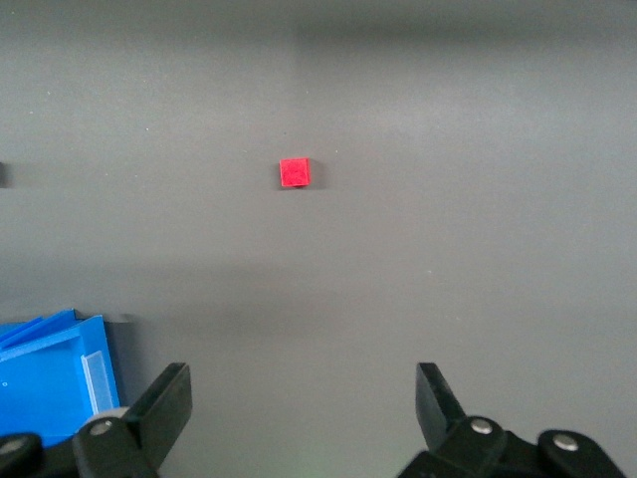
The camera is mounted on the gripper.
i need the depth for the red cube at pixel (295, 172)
about 52.9 cm
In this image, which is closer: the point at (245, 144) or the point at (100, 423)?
the point at (100, 423)
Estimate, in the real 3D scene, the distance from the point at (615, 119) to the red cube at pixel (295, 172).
about 43.7 cm
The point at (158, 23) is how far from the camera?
about 51.3 cm
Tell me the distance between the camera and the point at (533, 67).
about 50.4 cm
